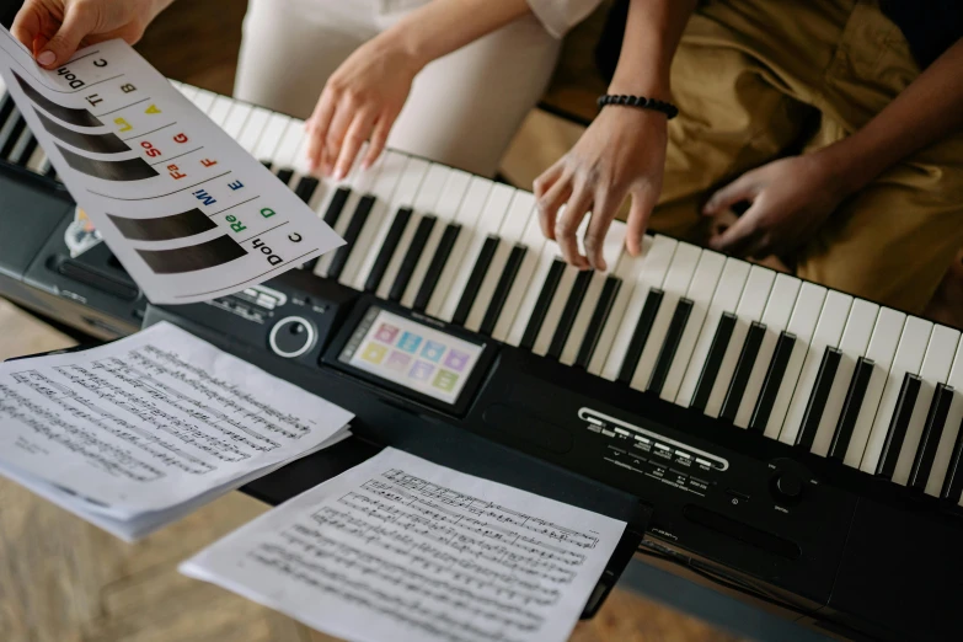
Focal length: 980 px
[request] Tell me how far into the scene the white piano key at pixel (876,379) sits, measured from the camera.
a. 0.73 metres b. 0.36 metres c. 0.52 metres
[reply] a. 0.73 metres
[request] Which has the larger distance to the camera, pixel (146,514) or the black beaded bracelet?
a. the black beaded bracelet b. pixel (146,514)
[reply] a. the black beaded bracelet
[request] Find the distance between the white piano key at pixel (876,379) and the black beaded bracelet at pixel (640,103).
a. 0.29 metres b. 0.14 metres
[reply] a. 0.29 metres
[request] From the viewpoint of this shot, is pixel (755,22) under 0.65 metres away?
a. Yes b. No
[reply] b. No
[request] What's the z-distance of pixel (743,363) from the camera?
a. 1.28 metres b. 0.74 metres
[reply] b. 0.74 metres
